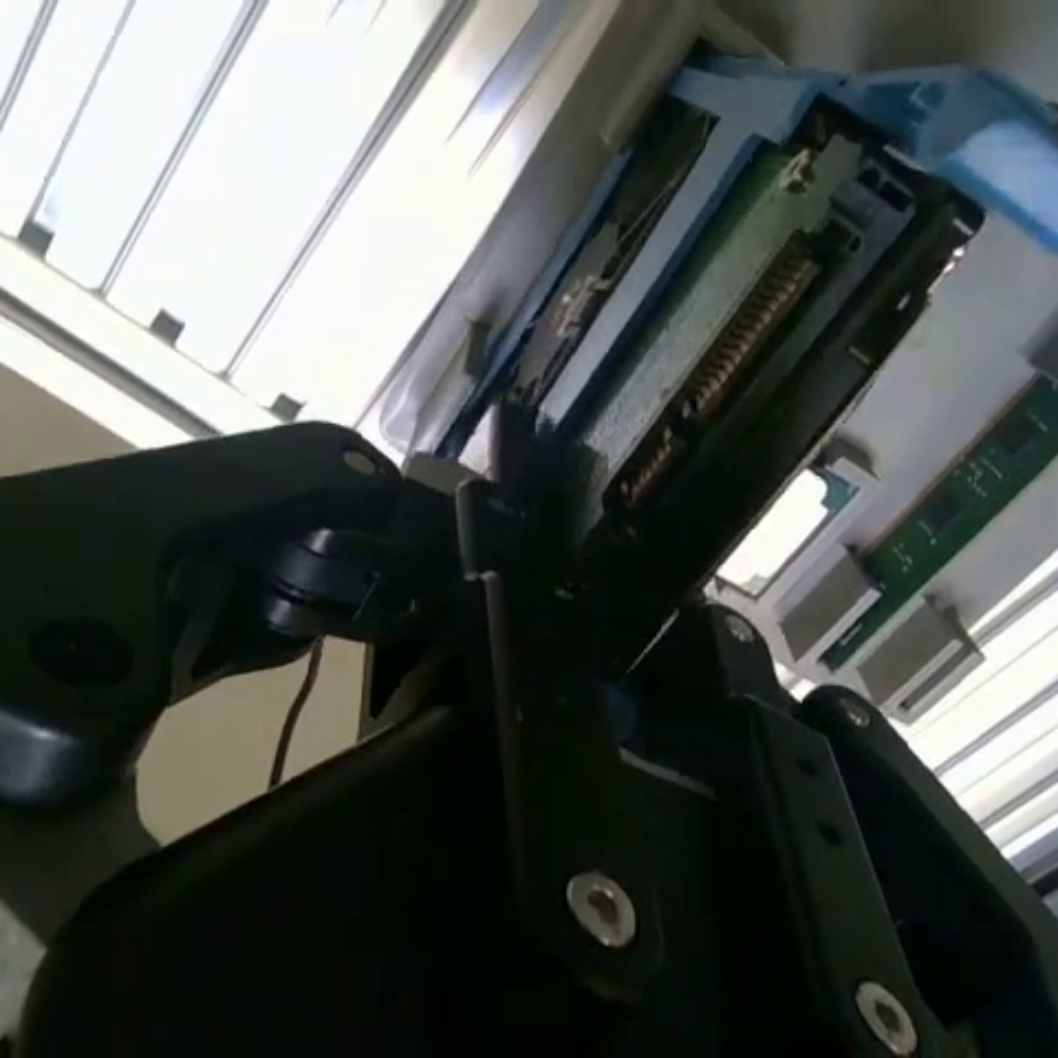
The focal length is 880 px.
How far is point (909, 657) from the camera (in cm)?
28.8
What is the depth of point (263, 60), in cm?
22.2
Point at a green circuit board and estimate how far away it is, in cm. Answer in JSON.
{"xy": [1045, 419], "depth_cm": 24.7}
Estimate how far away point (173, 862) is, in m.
0.065
